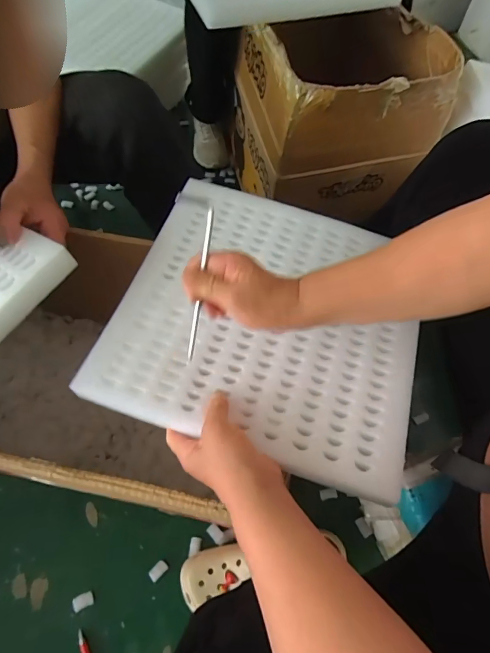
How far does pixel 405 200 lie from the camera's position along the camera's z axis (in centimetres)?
54.4

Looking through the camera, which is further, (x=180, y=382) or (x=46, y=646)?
(x=46, y=646)

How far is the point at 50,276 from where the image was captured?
0.429 m

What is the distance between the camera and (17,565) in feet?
2.021

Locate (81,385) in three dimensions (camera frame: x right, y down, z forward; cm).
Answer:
(-17.4, 6.2, 40.8)

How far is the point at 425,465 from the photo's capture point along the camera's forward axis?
0.493 meters

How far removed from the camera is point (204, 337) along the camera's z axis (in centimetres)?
44.2

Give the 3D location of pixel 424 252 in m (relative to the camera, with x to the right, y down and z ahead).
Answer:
(0.155, -0.065, 0.333)

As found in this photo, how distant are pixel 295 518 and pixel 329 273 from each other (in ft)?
0.693

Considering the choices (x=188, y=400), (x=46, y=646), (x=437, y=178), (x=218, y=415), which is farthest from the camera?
(x=46, y=646)

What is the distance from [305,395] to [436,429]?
465 millimetres

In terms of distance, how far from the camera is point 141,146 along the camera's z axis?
0.528m

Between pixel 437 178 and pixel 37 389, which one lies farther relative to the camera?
pixel 37 389

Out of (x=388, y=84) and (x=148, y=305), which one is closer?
(x=148, y=305)

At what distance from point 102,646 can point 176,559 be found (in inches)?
5.91

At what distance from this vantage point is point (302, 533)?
0.945 feet

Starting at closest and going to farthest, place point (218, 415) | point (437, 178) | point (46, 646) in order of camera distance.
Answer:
point (218, 415), point (437, 178), point (46, 646)

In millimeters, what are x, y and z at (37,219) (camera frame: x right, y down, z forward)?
(-255, -131, 471)

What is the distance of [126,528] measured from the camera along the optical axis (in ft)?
2.124

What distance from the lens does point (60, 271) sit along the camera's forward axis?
43.6 cm

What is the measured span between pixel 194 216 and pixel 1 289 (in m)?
0.244

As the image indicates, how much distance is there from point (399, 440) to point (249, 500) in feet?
0.550

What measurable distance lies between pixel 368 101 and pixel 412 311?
422 millimetres
